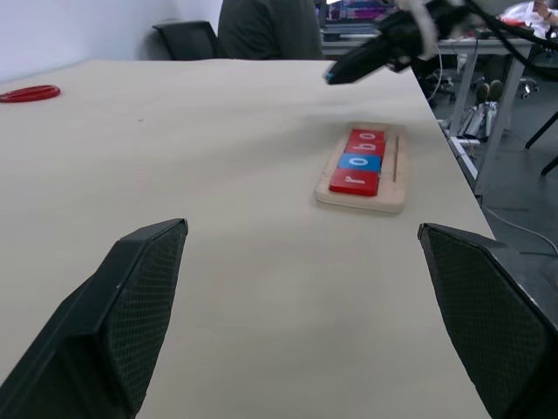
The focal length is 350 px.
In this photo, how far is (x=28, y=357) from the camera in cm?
5.4

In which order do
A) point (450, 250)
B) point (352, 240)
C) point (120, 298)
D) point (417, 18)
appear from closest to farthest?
point (120, 298), point (450, 250), point (352, 240), point (417, 18)

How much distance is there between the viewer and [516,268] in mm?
67

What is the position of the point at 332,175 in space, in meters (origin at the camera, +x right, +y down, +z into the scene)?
(0.041, -0.027, 0.261)

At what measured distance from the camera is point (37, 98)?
540 mm

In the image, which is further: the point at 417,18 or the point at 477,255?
the point at 417,18

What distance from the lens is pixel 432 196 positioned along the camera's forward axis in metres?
0.241

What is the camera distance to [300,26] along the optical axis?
3.544 ft

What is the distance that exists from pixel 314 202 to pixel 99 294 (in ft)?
0.631

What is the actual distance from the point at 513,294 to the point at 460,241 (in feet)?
0.065

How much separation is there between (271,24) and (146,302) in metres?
1.207

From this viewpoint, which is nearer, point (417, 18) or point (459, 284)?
point (459, 284)

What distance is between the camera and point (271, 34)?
1.128 metres

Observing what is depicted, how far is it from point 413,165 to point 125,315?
10.64 inches

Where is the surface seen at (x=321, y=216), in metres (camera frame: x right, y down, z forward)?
(0.028, 0.004, 0.226)

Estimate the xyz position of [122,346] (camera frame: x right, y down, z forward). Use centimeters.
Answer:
(-2.8, 2.5, 6.1)

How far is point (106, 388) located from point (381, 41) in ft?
1.214

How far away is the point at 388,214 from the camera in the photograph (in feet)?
0.736

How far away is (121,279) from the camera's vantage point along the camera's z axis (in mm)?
63

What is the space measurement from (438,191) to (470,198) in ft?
0.071

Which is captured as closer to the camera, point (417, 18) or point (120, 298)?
point (120, 298)

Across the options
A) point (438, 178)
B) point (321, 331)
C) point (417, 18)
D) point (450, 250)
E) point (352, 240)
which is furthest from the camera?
point (417, 18)

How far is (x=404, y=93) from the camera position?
1.581 ft
